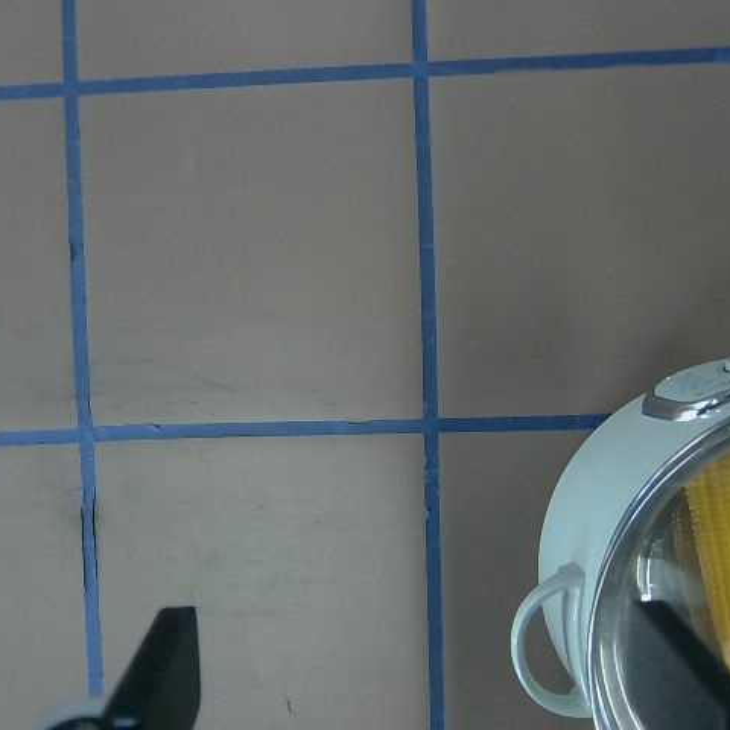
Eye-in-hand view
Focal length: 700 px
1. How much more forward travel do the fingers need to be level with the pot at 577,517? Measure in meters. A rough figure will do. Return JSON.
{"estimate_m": 0.22}
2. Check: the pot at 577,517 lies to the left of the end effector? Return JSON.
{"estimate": false}
